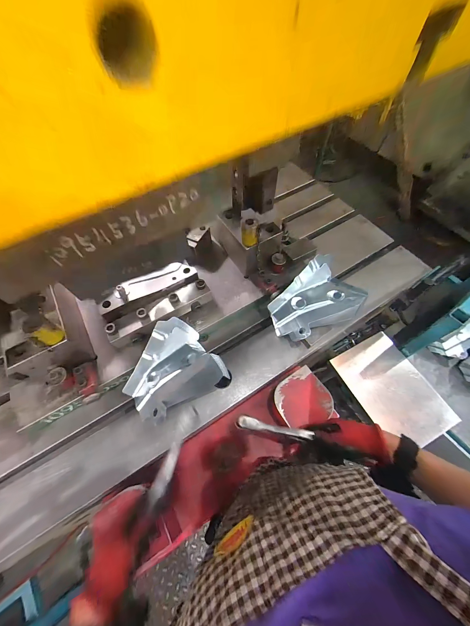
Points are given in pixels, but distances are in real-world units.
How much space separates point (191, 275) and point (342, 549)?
1.797ft

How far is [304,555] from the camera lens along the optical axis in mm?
198

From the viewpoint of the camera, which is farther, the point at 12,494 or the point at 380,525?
the point at 12,494

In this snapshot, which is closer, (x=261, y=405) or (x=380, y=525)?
(x=380, y=525)

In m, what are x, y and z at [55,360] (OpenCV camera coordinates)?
(-0.387, 0.102, 0.523)

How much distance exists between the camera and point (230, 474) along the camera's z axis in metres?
0.540

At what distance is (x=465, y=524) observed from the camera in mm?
188

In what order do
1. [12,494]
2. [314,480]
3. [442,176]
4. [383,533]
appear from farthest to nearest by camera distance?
[442,176]
[12,494]
[314,480]
[383,533]

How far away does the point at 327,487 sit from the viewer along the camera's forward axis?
0.240 meters

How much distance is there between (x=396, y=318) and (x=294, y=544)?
95.0 cm

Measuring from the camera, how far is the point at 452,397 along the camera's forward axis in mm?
960

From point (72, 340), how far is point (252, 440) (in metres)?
0.468

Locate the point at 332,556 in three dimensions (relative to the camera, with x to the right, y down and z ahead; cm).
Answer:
(7.6, 19.0, 18.9)

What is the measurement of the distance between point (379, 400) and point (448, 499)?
523 mm

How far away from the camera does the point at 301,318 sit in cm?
58.9

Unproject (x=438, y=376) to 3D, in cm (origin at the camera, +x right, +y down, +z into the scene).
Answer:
(82.7, 25.8, 98.8)

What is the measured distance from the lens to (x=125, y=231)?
349 millimetres

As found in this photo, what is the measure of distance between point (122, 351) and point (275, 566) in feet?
1.660

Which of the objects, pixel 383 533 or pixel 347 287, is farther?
pixel 347 287

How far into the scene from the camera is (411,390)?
763 millimetres

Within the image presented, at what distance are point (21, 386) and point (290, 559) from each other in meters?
0.612

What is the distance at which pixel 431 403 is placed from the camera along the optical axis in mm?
734

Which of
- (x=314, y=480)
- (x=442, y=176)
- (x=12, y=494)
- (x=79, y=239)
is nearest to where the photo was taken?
(x=314, y=480)
